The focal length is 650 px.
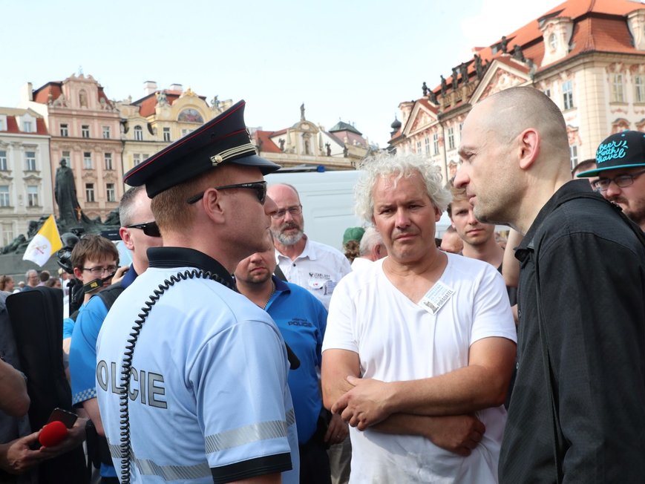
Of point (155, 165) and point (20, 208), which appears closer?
point (155, 165)

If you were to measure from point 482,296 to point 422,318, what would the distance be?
0.28 meters

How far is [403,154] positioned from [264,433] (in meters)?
2.05

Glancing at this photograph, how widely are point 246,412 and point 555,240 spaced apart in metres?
0.89

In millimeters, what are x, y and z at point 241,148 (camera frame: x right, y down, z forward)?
(-243, -280, 1953)

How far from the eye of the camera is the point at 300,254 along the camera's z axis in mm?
5552

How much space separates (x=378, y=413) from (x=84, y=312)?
174 cm

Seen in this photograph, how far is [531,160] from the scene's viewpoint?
2.01 metres

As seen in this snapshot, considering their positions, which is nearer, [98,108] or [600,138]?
[600,138]

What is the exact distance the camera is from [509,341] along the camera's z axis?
108 inches

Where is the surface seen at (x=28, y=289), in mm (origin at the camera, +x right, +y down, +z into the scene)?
(-1599, 260, 3549)

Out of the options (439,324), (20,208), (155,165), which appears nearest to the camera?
(155,165)

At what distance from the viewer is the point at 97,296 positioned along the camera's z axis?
3.51m

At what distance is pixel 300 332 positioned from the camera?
361 cm

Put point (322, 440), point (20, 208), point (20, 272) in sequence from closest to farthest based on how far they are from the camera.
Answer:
point (322, 440), point (20, 272), point (20, 208)

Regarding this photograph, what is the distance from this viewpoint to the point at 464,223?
422 cm

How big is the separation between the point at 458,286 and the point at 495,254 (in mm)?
1504

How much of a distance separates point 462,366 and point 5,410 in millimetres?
2148

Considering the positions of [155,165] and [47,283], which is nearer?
[155,165]

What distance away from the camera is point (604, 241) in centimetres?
162

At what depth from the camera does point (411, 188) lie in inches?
122

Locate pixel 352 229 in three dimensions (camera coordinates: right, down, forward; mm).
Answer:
(363, -146, 7759)

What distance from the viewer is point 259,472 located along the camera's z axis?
1.49 metres
